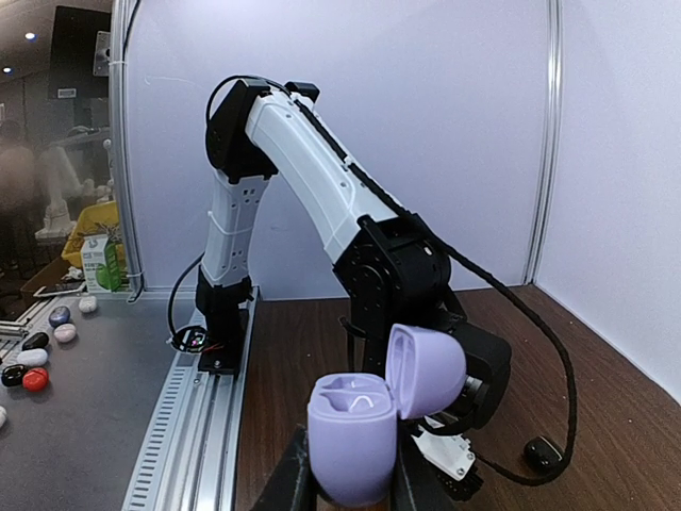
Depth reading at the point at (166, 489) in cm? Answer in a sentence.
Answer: It's 31 centimeters away.
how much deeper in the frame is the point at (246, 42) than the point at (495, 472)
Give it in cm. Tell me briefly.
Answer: by 27 centimeters
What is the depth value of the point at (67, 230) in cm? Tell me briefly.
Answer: Around 103 centimeters.
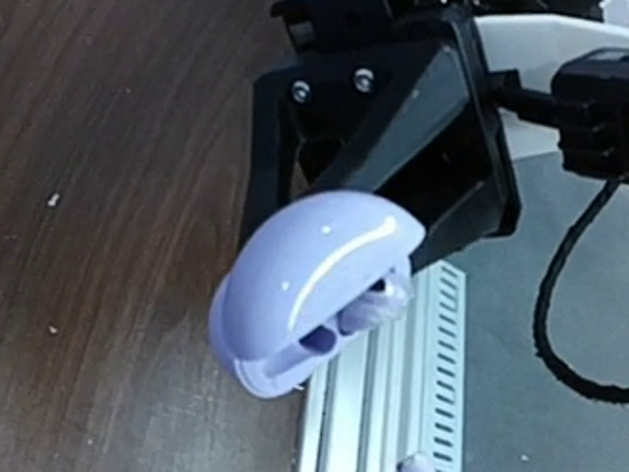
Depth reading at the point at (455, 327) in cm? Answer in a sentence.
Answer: It's 49 centimeters away.
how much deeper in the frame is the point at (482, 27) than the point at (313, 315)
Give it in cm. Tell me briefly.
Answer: by 8 centimeters
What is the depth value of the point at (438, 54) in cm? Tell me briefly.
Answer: Around 17 centimeters.
